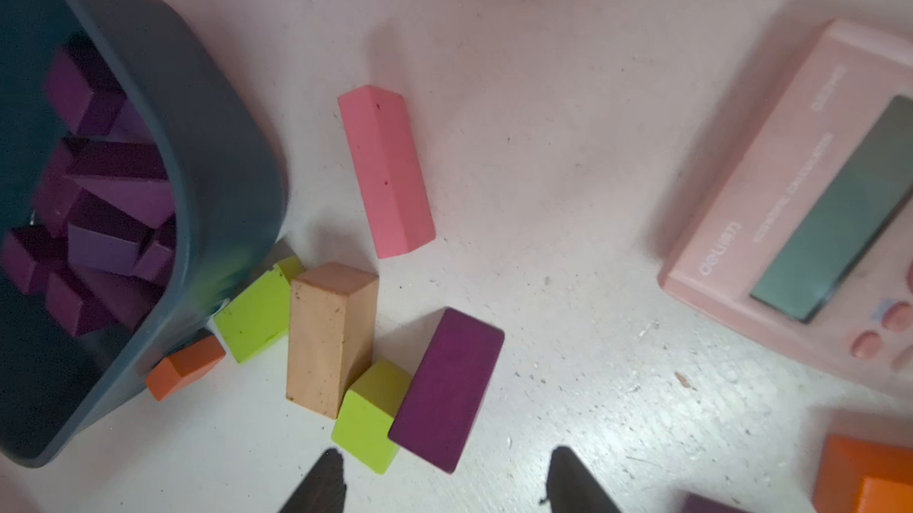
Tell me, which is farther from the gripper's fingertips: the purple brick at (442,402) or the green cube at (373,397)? The green cube
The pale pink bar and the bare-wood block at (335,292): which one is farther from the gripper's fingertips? The pale pink bar
